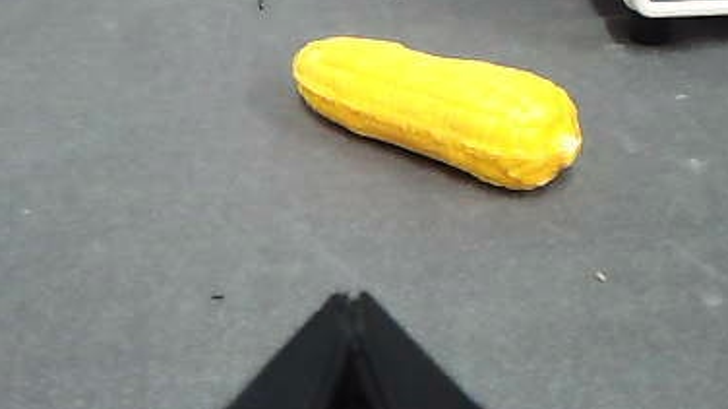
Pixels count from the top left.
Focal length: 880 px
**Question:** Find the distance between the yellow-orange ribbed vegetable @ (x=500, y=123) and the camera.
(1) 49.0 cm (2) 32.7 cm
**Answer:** (2) 32.7 cm

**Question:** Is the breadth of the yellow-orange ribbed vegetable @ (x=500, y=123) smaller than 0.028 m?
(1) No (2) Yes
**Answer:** (1) No

